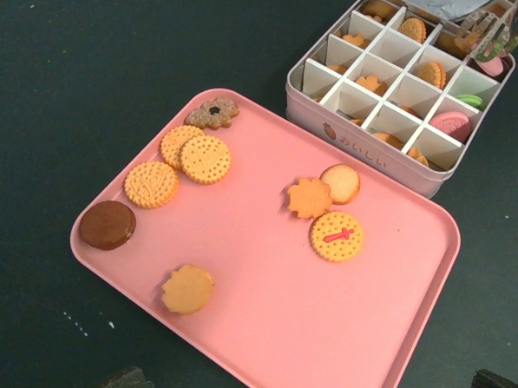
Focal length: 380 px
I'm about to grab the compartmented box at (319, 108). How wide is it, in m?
0.18
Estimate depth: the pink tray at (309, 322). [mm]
316
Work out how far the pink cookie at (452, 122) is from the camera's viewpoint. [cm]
36
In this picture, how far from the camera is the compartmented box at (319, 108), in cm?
36
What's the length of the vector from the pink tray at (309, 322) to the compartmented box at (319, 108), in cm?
19
